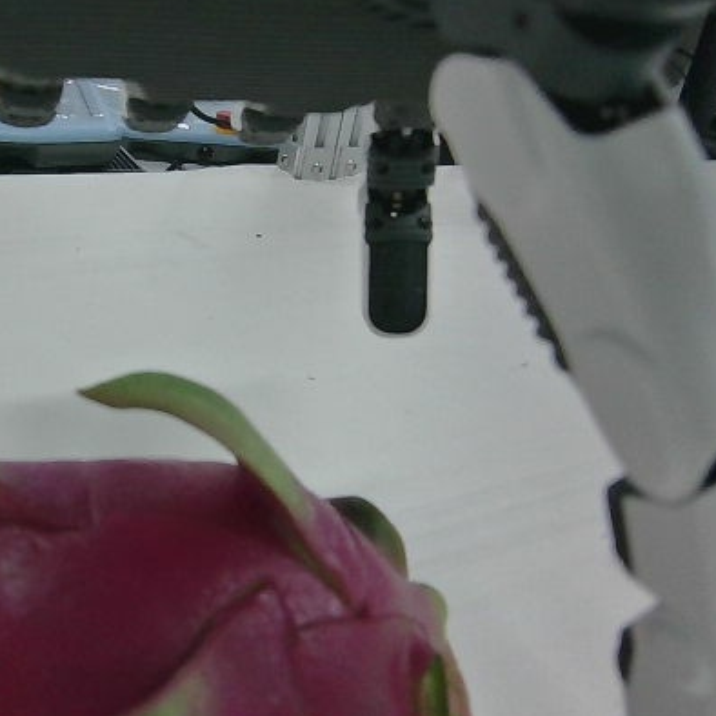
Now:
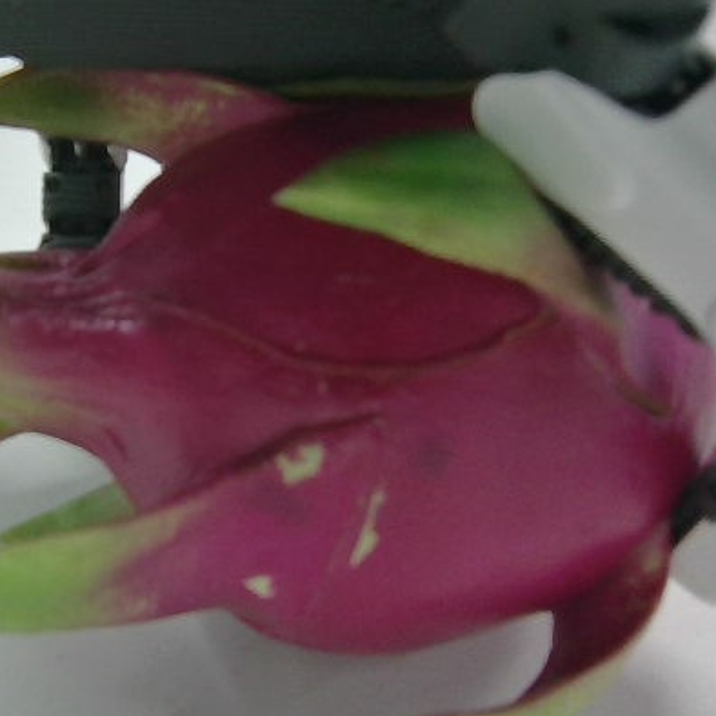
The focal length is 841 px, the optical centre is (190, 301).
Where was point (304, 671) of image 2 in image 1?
out of view
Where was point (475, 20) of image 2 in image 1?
on the gripper
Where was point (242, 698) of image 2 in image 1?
out of view
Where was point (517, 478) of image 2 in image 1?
out of view
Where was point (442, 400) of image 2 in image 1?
out of view
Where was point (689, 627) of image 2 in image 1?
out of view
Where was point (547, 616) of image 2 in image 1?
out of view
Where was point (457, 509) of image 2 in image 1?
out of view
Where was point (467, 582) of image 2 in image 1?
out of view
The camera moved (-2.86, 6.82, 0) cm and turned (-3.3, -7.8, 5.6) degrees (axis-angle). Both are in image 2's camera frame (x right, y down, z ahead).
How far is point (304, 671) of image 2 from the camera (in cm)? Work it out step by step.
In image 1: out of view, so can't triangulate
Estimated depth ≈ 15.8 cm
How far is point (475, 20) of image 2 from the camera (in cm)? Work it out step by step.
In image 1: it moves with the camera, so can't triangulate
Estimated depth ≈ 7.7 cm
